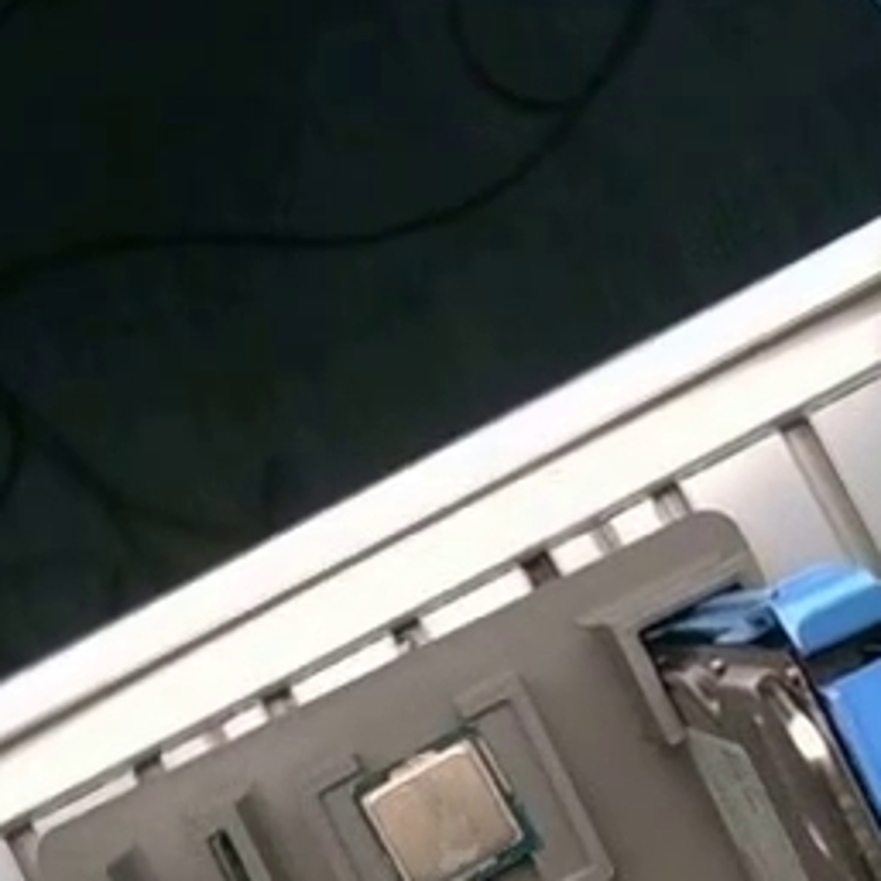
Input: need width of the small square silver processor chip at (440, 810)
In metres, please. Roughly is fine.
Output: 0.03 metres
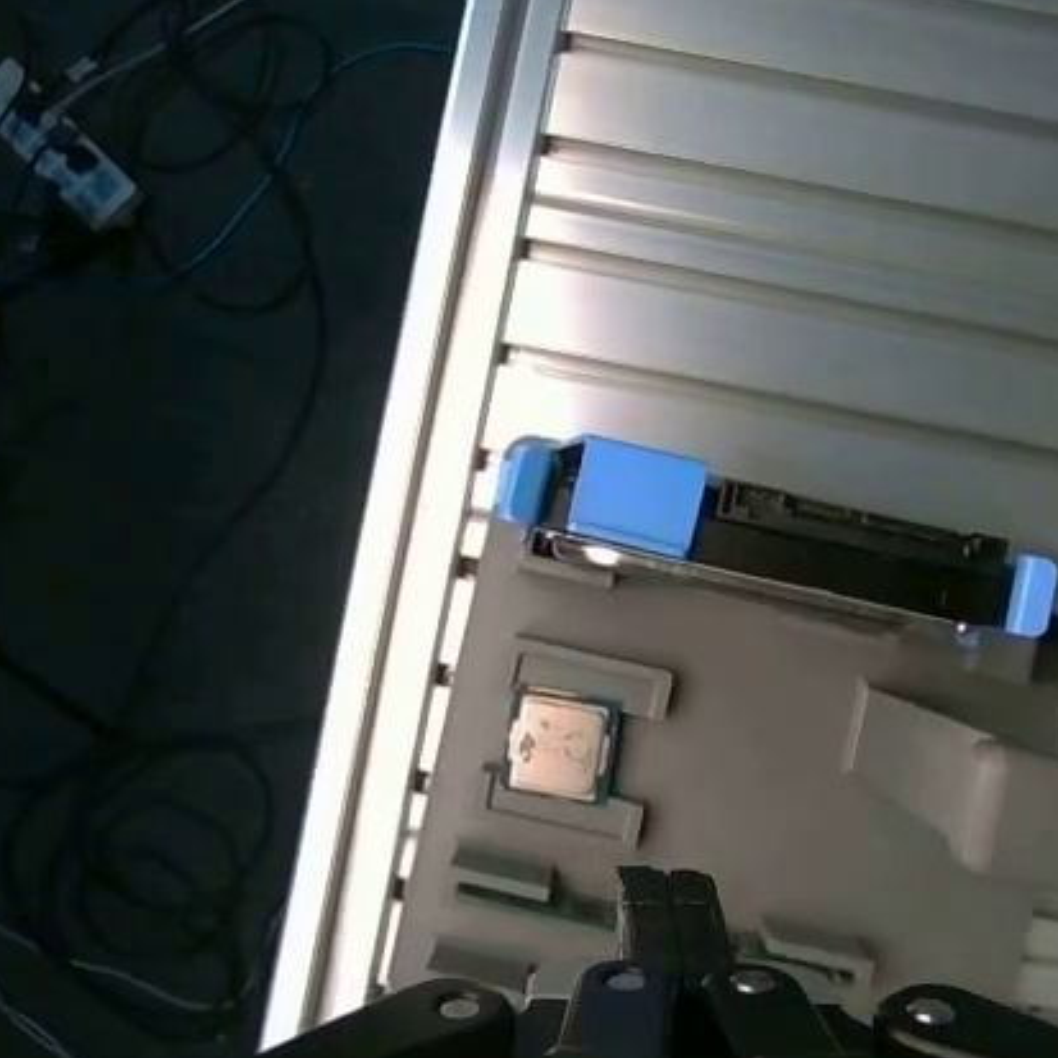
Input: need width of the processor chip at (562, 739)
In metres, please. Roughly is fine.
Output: 0.04 metres
